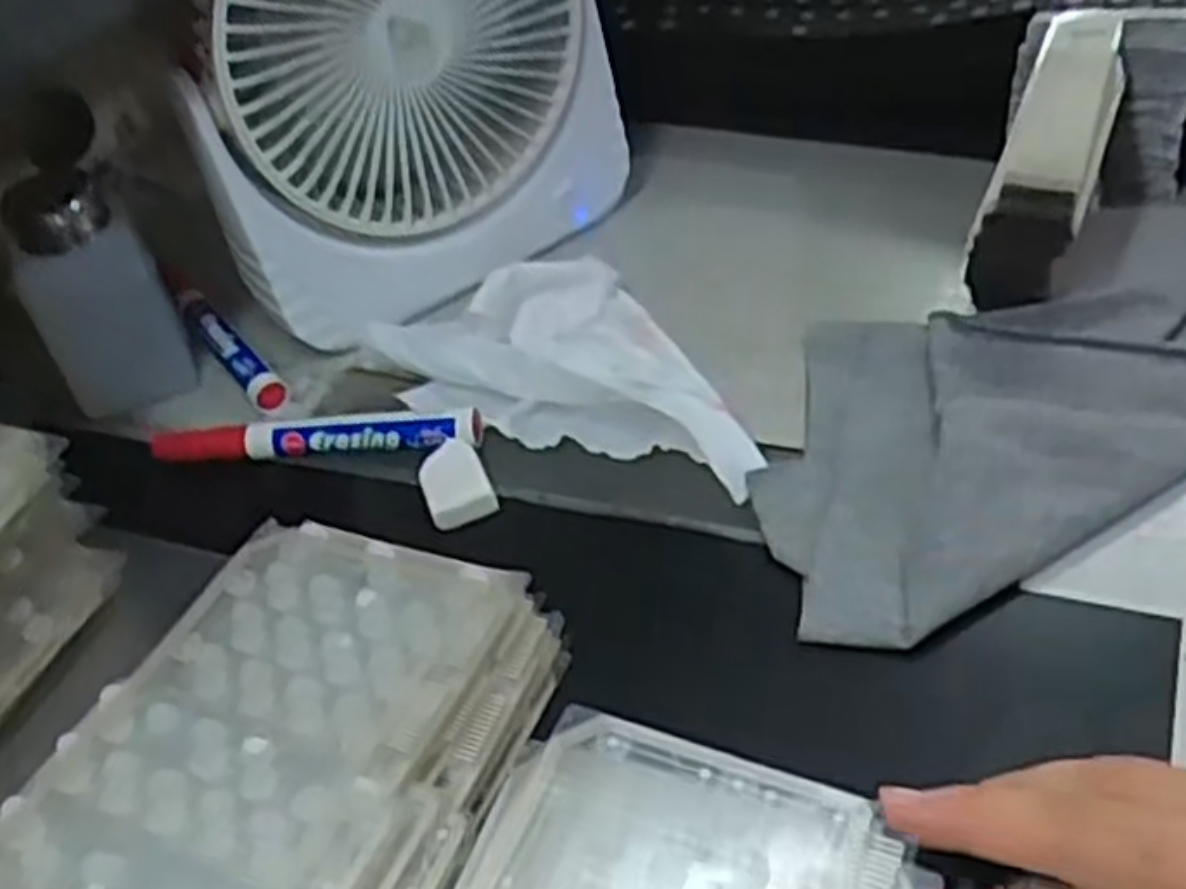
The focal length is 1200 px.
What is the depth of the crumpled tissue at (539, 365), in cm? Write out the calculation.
Edge pixels: (365, 346), (760, 451)
True size across the line of sight: about 17.0 cm
Apparent size = sqrt((760 - 365)^2 + (451 - 346)^2) = 409 px
Depth = focal length * true size / apparent size = 1200 * 17.0 / 409 = 49.9 cm
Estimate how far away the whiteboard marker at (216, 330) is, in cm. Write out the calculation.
Edge pixels: (159, 268), (285, 404)
True size across the line of sight: about 8.8 cm
Apparent size = sqrt((285 - 159)^2 + (404 - 268)^2) = 185 px
Depth = focal length * true size / apparent size = 1200 * 8.8 / 185 = 57.1 cm
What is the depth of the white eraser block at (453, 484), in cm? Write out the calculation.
Edge pixels: (442, 444), (475, 522)
True size across the line of sight: about 3.3 cm
Apparent size = sqrt((475 - 442)^2 + (522 - 444)^2) = 85 px
Depth = focal length * true size / apparent size = 1200 * 3.3 / 85 = 46.6 cm
